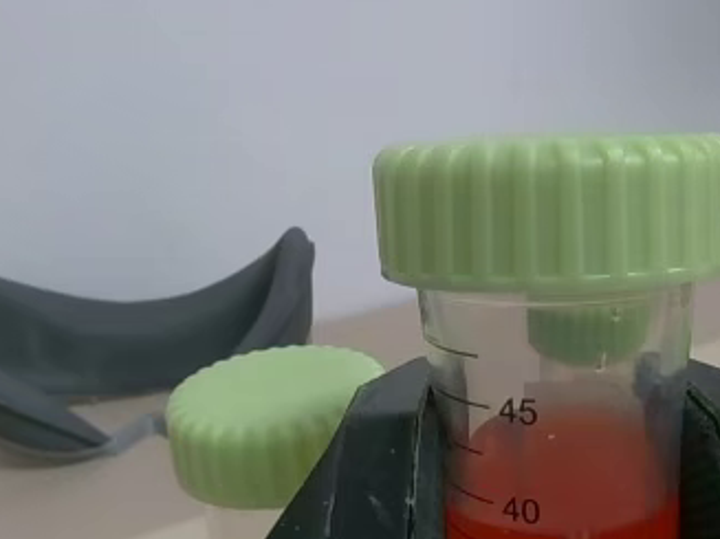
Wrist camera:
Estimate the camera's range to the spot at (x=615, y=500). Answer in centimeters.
Roughly 7.3 centimeters.
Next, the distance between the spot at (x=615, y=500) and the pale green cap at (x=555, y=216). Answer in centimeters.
2.7 centimeters or so.
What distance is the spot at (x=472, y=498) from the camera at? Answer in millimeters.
The depth is 79 millimeters.
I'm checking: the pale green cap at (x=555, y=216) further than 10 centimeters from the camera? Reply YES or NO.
NO
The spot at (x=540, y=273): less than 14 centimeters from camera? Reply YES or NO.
YES
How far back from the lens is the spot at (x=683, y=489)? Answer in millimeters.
Maybe 77 millimeters.
